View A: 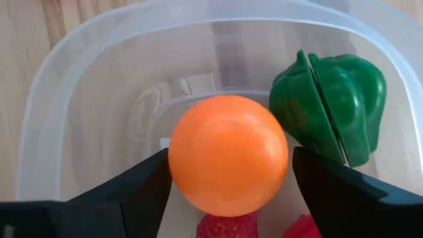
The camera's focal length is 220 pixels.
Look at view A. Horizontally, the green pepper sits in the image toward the right.
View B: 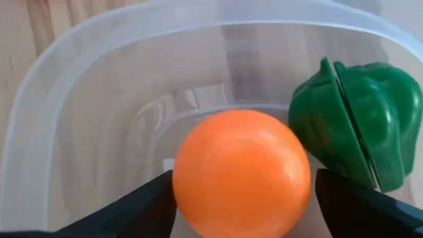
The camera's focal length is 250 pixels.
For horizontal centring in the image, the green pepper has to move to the left.
